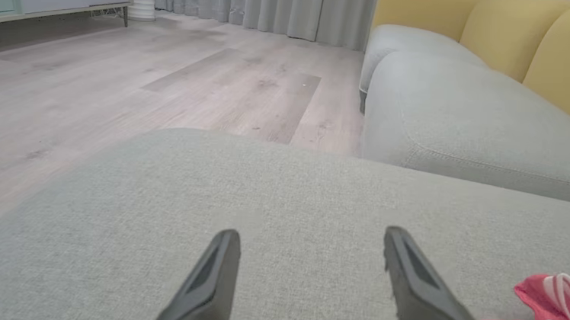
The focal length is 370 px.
pixel (325, 183) z distance from camera ... 0.4 m.
pixel (241, 17) z distance from camera ... 3.9 m.
pixel (84, 61) z distance from camera ... 2.0 m.
pixel (178, 181) z distance from camera ... 0.4 m.
pixel (97, 2) z distance from camera ... 2.6 m.
pixel (445, 52) z distance from camera ... 1.8 m.
dist pixel (445, 52) to pixel (178, 181) ... 1.8 m.
